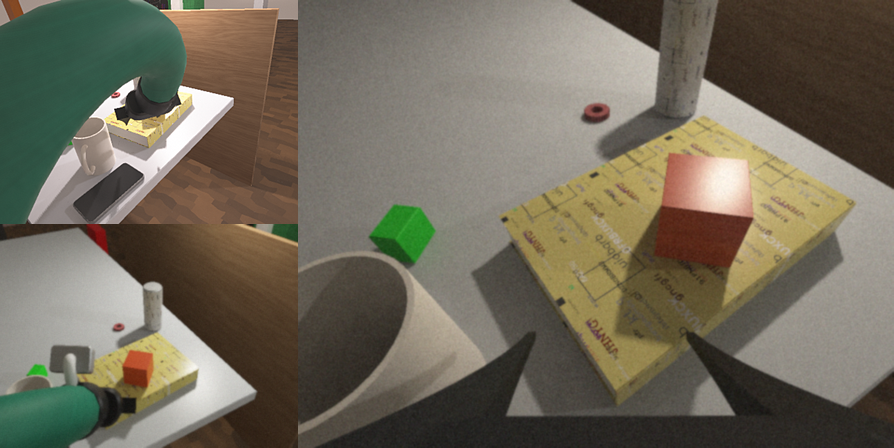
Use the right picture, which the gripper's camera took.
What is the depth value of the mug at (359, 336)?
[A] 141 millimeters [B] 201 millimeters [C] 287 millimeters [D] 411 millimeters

B

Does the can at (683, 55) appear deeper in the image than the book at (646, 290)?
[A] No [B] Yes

B

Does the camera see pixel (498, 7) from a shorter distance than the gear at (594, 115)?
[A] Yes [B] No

B

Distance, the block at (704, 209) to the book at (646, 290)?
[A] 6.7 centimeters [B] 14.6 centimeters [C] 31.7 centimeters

A

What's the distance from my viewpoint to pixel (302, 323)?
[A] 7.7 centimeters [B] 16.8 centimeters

B

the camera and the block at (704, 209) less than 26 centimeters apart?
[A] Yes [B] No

A

